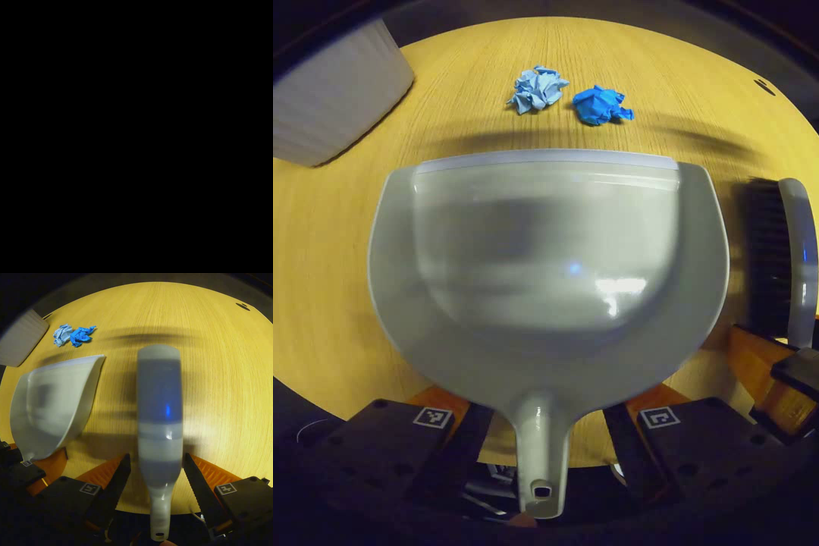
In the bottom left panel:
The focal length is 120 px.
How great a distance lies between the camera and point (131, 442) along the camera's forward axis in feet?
0.449

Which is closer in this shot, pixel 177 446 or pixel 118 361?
pixel 177 446

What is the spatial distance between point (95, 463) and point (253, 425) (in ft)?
0.746

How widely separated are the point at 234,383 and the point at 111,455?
0.627 ft

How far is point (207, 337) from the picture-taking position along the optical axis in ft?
0.405

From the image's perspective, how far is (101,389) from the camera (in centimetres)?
14.6

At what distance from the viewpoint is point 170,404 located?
99 millimetres

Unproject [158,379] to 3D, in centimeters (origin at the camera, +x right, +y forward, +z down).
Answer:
(1.8, 9.9, -2.9)

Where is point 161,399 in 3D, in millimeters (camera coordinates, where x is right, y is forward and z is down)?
(21, 99, -10)

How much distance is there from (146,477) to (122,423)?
74 millimetres

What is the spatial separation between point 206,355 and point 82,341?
0.597 ft

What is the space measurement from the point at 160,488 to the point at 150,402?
0.335 ft

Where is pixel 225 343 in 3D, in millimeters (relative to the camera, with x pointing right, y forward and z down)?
(125, 118, -115)

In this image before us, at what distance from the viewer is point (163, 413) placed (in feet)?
0.324

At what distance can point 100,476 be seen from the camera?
0.090 metres

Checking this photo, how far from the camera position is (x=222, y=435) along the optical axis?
117 millimetres

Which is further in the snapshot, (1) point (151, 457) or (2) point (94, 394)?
(2) point (94, 394)

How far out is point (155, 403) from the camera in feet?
0.328

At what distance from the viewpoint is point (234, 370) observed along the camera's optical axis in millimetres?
116

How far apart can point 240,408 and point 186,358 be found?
10.2 cm
